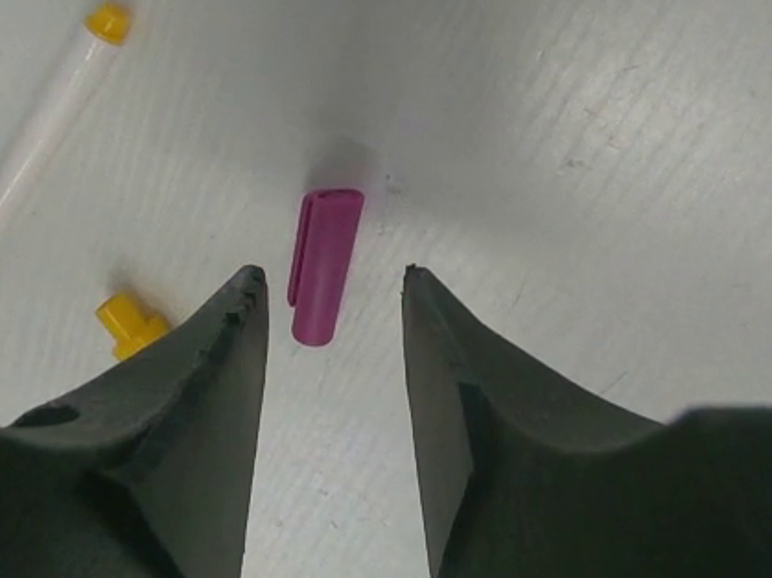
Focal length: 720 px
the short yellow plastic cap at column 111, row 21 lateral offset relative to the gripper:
5.1 cm to the left
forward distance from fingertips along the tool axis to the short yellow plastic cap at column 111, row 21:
5.1 cm
